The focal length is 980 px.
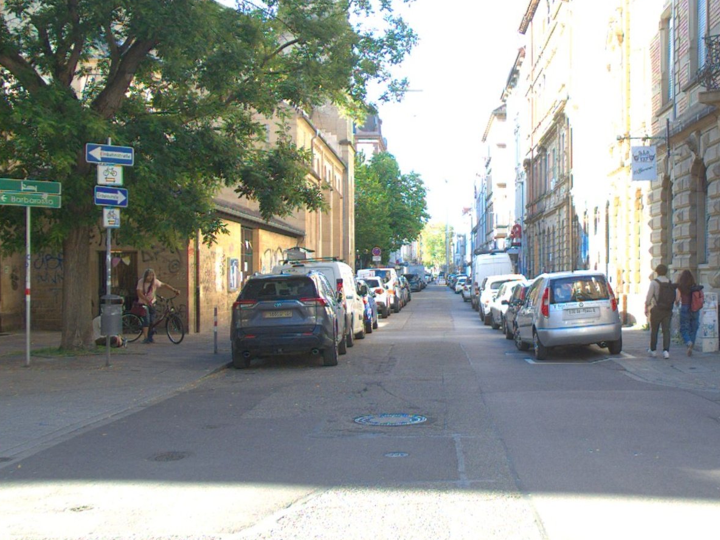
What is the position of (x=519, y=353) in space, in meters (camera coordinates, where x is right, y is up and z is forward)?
(3.34, -1.66, 20.41)

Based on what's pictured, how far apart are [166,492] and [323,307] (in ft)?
33.2

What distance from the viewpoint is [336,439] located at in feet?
30.6

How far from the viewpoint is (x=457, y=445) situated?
887cm

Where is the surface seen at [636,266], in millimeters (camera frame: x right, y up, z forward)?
(8060, 93, 27992)

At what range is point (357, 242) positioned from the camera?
251 feet

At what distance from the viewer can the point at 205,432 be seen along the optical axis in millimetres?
9829

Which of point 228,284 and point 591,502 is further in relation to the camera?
point 228,284

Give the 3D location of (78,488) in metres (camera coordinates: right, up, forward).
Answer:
(-2.05, -1.52, 7.42)

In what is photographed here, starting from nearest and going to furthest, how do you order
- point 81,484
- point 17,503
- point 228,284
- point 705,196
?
point 17,503 < point 81,484 < point 705,196 < point 228,284

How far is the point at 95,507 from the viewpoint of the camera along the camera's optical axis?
6.77 meters

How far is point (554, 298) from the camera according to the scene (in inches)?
731

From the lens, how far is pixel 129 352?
64.2ft

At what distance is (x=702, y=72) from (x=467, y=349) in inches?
294

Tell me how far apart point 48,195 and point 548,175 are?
36.9 m

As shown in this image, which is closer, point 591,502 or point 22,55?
point 591,502

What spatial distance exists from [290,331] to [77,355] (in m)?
4.15

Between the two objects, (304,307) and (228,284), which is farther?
(228,284)

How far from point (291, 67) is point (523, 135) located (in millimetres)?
40887

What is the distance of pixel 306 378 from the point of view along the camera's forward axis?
1528cm

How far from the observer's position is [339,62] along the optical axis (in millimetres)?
21503

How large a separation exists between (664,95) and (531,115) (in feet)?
111

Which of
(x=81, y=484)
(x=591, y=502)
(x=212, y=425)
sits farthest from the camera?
(x=212, y=425)
